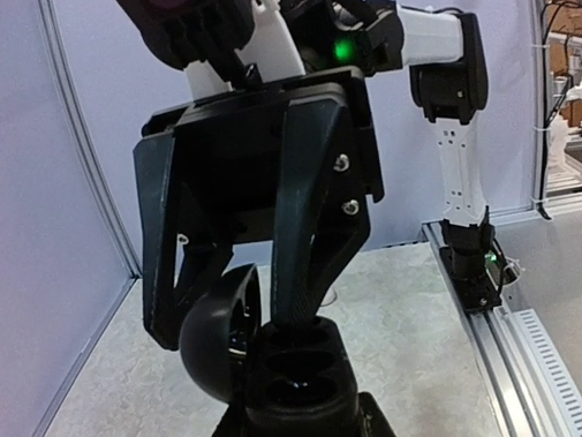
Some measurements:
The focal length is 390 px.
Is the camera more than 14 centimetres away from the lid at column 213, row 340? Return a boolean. False
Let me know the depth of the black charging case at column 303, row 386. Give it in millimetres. 79 millimetres
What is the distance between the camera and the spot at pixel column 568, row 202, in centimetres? 80.5 centimetres
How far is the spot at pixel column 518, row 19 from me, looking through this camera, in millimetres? 631 millimetres
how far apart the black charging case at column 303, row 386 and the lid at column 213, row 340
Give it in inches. 0.9 inches
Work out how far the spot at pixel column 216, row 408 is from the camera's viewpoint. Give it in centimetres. 53.9 centimetres
